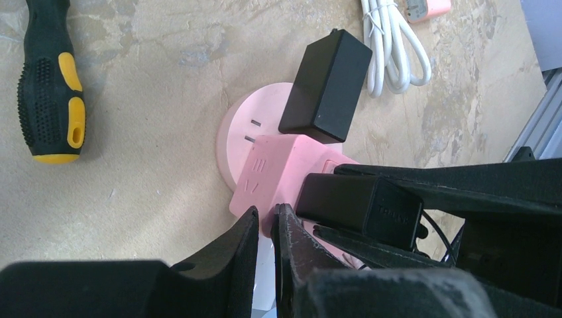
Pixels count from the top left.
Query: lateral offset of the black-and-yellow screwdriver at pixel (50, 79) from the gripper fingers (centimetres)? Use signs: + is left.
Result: 11.7
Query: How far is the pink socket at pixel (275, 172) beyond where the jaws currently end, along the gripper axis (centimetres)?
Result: 1.8
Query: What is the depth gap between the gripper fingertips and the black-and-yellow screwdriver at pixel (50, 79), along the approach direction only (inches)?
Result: 2.0
